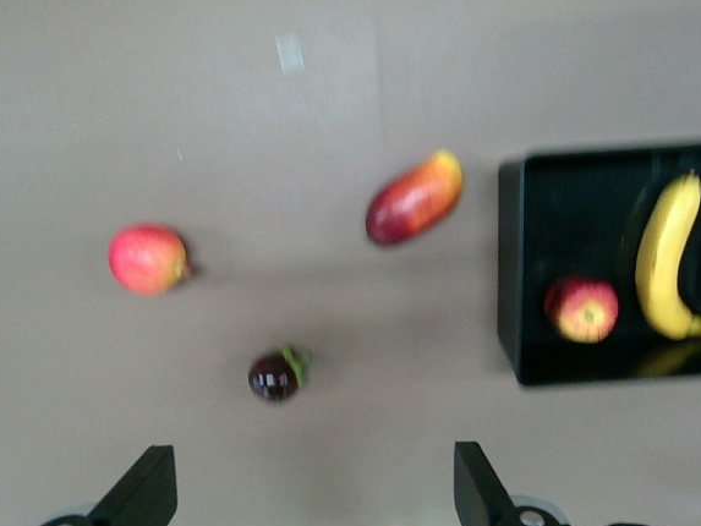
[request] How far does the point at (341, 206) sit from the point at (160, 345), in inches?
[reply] approx. 11.1 inches
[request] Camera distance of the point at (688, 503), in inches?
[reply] approx. 24.8 inches
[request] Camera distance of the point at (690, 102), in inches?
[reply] approx. 20.2 inches
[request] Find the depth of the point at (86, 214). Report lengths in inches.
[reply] approx. 21.3 inches
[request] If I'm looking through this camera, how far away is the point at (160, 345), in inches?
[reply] approx. 22.8 inches
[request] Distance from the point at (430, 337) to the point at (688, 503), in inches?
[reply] approx. 17.0 inches
